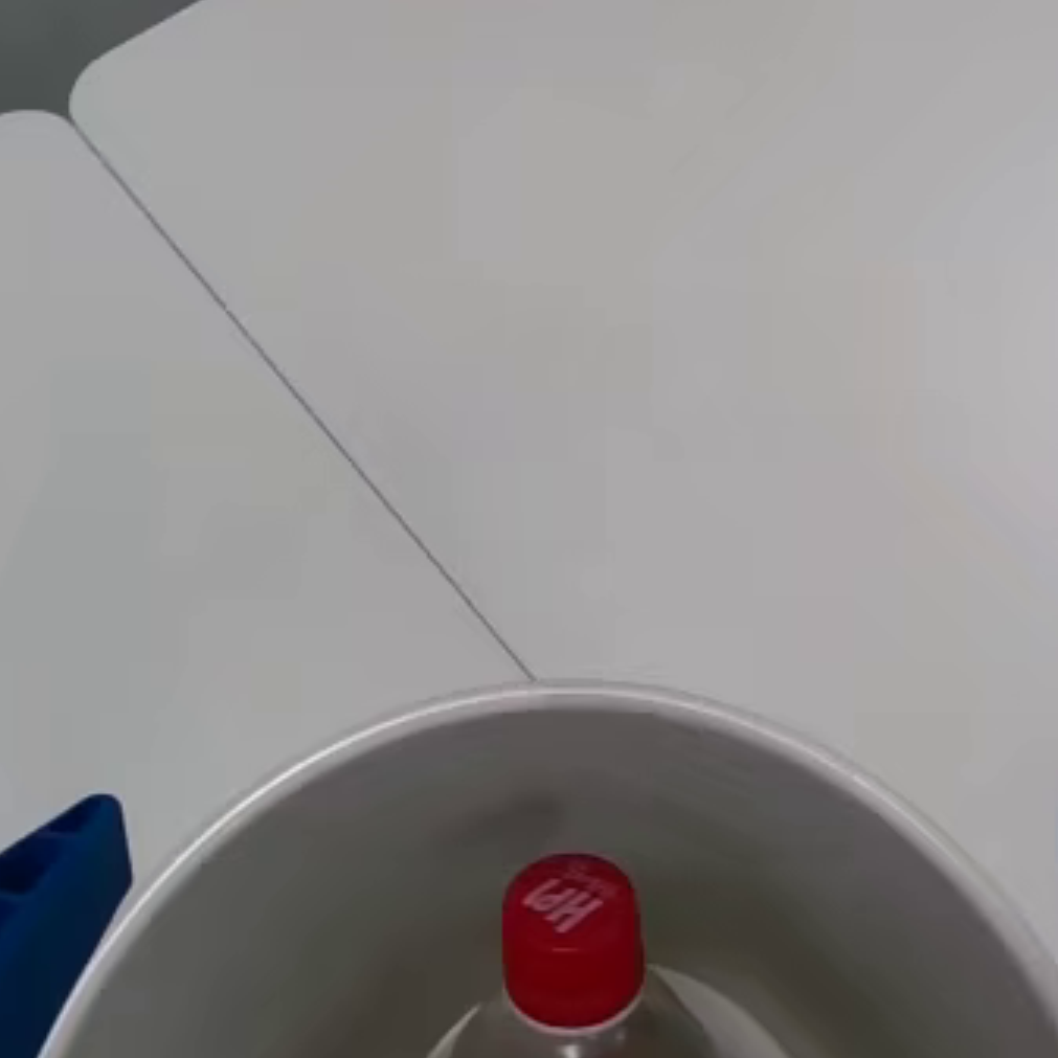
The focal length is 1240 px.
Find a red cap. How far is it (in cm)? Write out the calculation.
Pixel: (569, 940)
Edges: (572, 855), (572, 1025)
Span in the image = 1025 - 855 = 170 px
Real span ≈ 3.5 cm
Distance = focal length * real span / span in the image = 1240 * 3.5 / 170 = 25.5 cm
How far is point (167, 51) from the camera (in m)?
0.679
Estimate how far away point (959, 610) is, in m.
0.499
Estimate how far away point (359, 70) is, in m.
0.663
